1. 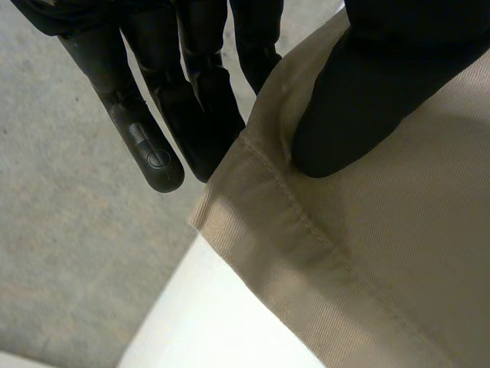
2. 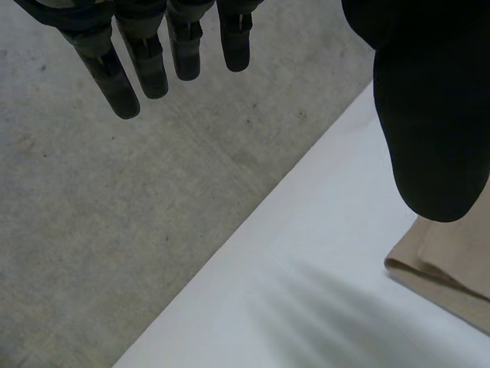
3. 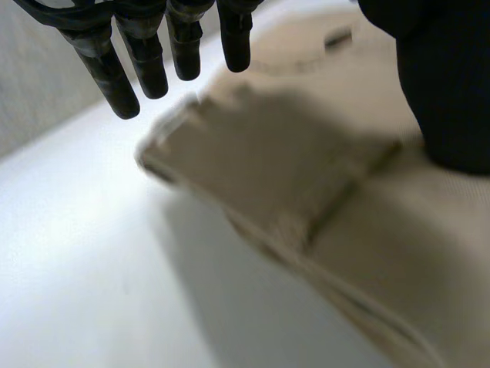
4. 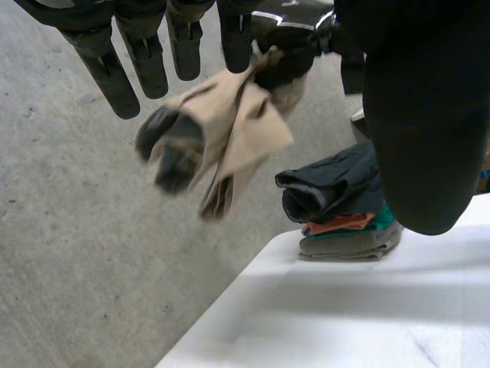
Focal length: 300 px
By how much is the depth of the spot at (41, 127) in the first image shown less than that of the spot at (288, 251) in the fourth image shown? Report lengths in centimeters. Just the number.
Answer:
32.3
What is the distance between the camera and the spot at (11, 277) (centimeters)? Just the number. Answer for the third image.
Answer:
34.4
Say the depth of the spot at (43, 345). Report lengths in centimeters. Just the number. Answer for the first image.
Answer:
54.5
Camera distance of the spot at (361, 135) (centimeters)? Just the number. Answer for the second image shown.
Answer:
56.8
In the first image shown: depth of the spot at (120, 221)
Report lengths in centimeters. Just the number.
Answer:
57.1
